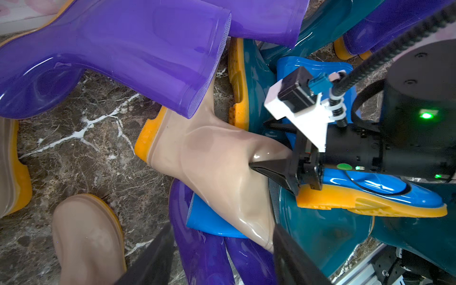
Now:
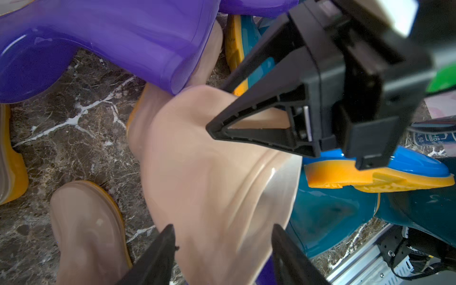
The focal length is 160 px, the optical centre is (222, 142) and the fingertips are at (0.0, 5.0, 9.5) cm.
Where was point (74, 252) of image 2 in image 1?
[75, 266]
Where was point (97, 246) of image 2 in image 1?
[96, 260]
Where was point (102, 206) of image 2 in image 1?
[103, 219]
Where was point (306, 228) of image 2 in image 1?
[310, 252]
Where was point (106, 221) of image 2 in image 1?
[106, 235]
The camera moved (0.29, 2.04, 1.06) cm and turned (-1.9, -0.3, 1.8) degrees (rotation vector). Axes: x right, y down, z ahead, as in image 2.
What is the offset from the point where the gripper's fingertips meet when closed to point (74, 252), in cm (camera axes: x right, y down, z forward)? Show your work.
Match in image 1: (75, 266)
Lens distortion: small, but non-square pixels can throw off triangulation
Depth ≈ 21.3 cm
Right of the camera ≈ -19.9 cm
Down from the camera ≈ 13.9 cm
From the fingertips = (right, down, depth) - fingertips = (-19.9, 13.9, 21.3) - (0.0, 5.0, 9.5) = (-19.9, 8.9, 11.8) cm
Between the fingers? no
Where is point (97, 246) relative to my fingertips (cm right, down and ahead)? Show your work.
Match in image 1: (96, 260)
Lens distortion: small, but non-square pixels can throw off triangulation
Depth ≈ 22.7 cm
Right of the camera ≈ -17.9 cm
Down from the camera ≈ 14.0 cm
From the fingertips = (right, down, depth) - fingertips = (-17.9, 14.0, 22.7) - (0.0, 5.0, 9.5) = (-17.9, 9.0, 13.2) cm
Between the fingers? no
